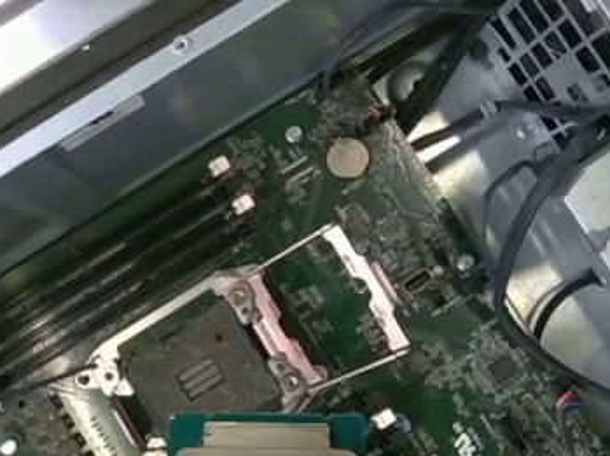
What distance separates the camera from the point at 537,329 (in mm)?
342

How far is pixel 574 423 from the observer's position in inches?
13.21

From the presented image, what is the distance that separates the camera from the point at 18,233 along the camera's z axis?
0.287 meters

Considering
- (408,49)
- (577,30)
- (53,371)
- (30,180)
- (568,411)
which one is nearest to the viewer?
(30,180)

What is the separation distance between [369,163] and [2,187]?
0.581 ft

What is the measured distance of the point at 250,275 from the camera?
312mm

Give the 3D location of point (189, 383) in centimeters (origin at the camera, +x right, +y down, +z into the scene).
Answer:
(-5.4, 7.2, 31.7)

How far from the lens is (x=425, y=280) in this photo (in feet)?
1.053

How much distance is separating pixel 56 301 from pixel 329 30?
173mm

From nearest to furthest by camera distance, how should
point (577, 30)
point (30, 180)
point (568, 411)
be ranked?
point (30, 180) < point (577, 30) < point (568, 411)

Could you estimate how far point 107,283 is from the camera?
31.8 centimetres

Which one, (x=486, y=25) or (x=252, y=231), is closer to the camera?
(x=252, y=231)

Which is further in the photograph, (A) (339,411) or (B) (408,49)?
(B) (408,49)

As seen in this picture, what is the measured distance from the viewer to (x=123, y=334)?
0.317m

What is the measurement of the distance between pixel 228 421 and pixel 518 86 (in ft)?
0.837

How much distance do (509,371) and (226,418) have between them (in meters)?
0.209

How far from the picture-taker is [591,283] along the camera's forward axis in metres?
0.356

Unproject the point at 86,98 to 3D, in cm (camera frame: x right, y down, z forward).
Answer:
(-5.8, -3.4, 17.9)

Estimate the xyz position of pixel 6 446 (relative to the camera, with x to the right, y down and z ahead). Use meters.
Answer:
(-0.136, 0.100, 0.300)

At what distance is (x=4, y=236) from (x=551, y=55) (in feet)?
0.813

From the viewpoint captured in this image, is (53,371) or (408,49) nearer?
(53,371)

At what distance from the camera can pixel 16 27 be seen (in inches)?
13.78

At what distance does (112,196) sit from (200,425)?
18.1cm
